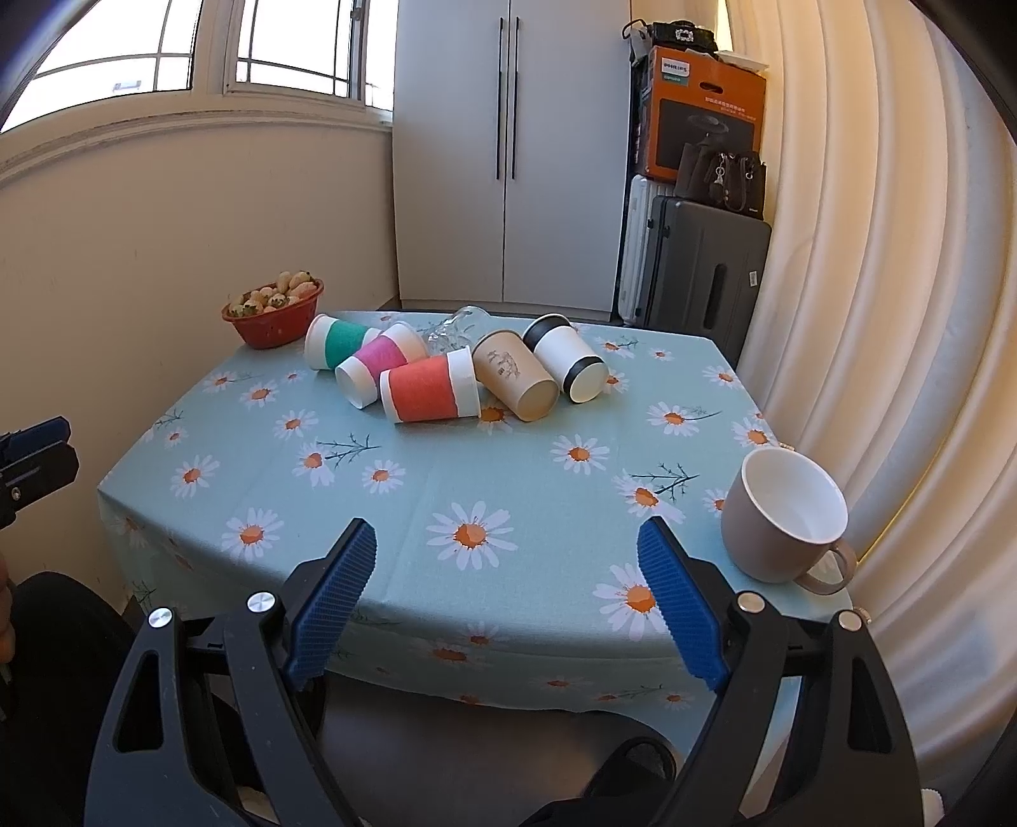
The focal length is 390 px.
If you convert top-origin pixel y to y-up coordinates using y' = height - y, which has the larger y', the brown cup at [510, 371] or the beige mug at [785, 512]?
the brown cup
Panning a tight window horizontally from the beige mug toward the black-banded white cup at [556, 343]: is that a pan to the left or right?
left
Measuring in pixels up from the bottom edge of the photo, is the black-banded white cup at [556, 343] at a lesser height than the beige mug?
no
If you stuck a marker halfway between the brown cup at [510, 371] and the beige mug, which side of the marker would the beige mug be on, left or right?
right
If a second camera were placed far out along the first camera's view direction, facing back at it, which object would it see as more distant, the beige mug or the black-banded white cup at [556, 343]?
the beige mug
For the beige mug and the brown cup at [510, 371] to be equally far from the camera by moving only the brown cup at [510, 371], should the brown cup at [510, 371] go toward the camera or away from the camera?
toward the camera
